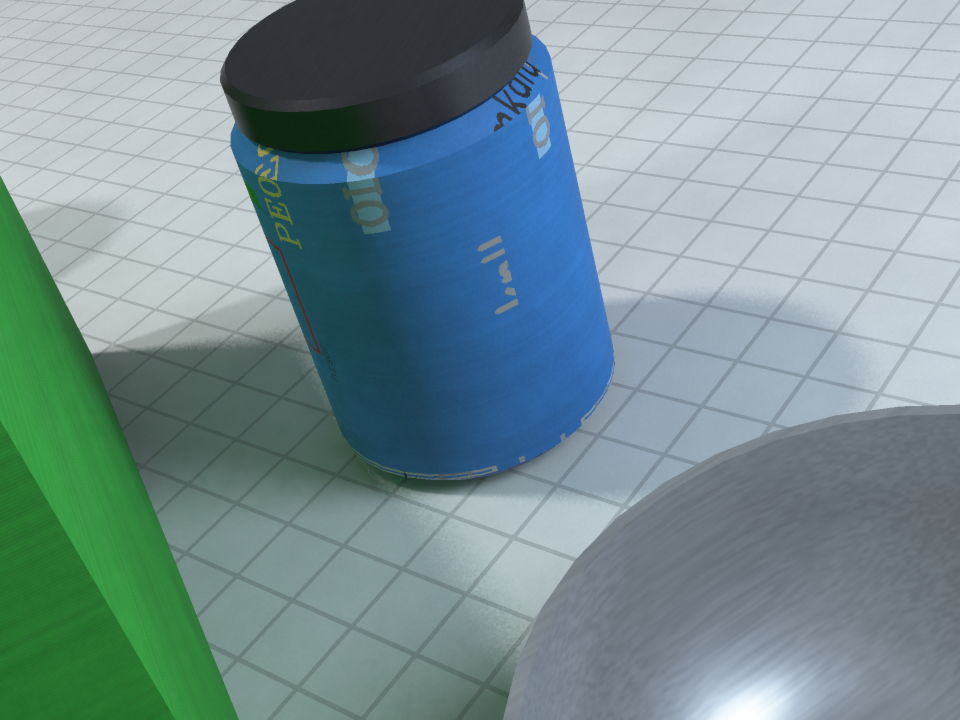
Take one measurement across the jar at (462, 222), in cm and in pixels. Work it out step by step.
Physical size ≈ 8.5 cm
Edge pixels: (276, 262), (580, 197)
Apparent size = √((580 - 276)² + (262 - 197)²) = 311 px
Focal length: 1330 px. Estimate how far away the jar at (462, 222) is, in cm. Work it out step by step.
Depth = focal length · physical size / apparent size = 1330 · 8.5 / 311 = 36.4 cm
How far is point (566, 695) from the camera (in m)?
0.269
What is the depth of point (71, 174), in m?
0.624
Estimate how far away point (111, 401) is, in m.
0.465
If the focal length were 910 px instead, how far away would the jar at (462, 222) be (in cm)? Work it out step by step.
Depth = focal length · physical size / apparent size = 910 · 8.5 / 311 = 24.9 cm
